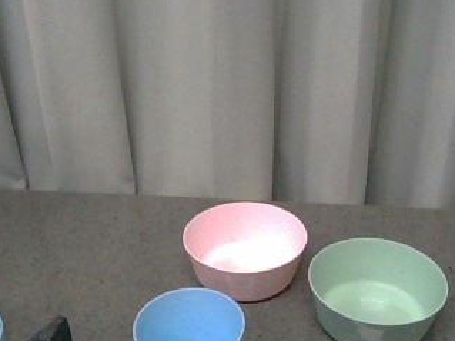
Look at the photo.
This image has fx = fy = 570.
Does the pink bowl at 244,247 measure wider than 4.9 centimetres across? Return a boolean. True
The cup at 187,330 and the green bowl at 378,290: which is further from the camera? green bowl
Depth of the pink bowl at 244,247 from the viewer? Give it in centimeters. Just the number. 60.1
